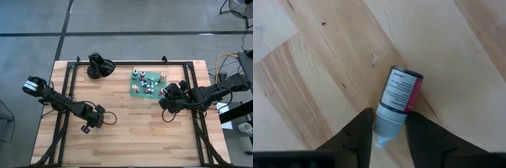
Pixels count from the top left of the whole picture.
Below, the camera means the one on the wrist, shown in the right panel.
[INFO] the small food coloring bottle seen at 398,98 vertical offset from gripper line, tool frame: 2.0 centimeters up
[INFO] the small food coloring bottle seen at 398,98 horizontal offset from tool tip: 0.3 centimeters to the right
